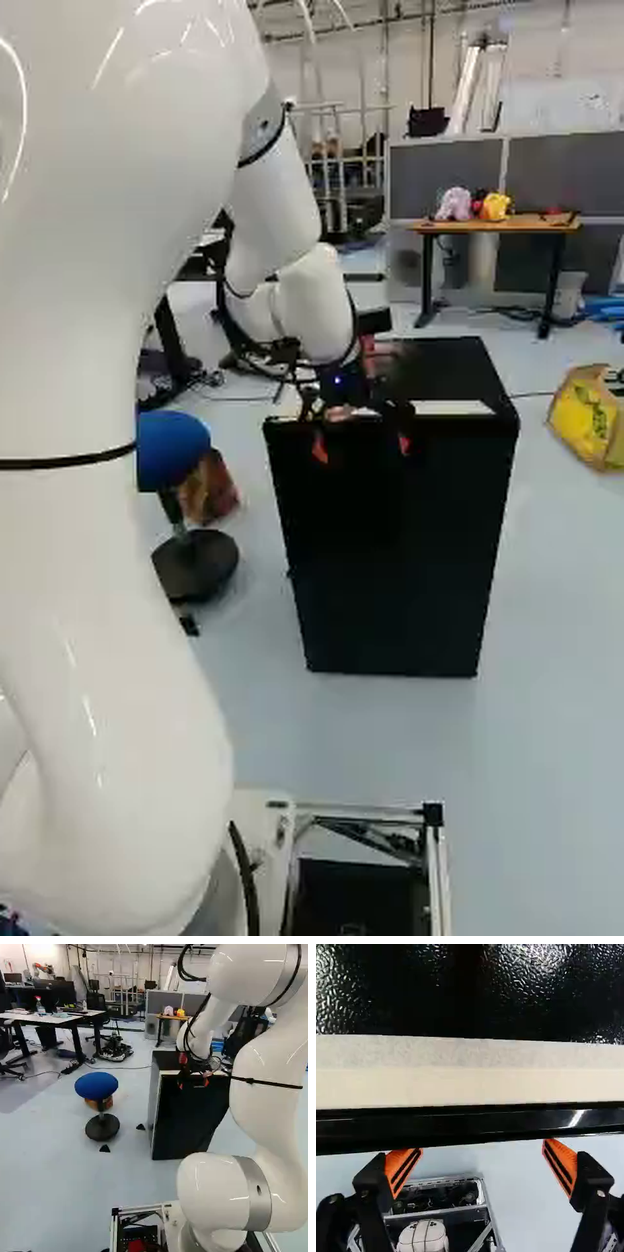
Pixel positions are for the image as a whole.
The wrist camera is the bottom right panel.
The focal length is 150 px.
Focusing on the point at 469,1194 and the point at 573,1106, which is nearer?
the point at 573,1106

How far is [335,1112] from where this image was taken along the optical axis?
115 mm

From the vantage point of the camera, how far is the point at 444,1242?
544 mm

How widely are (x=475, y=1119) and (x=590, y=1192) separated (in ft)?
0.318

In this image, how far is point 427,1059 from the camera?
11.7 cm

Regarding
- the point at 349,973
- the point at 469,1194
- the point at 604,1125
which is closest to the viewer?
the point at 349,973

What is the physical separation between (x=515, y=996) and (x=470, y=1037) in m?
0.047

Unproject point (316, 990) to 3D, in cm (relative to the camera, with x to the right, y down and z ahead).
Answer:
(-10.6, -7.5, 11.2)

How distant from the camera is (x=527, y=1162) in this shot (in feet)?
3.259

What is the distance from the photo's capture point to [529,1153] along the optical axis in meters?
0.988

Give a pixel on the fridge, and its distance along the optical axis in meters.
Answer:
(532,977), 0.118 meters

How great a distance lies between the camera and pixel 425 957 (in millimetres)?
114

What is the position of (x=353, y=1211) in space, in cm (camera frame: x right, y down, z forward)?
(-8.0, 7.9, 10.6)

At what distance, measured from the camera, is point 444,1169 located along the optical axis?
94.2cm

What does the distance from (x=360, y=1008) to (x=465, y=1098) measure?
0.317 ft

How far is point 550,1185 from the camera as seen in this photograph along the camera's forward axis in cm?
102.8

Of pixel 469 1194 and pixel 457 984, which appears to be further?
pixel 469 1194

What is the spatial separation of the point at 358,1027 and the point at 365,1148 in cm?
9.0
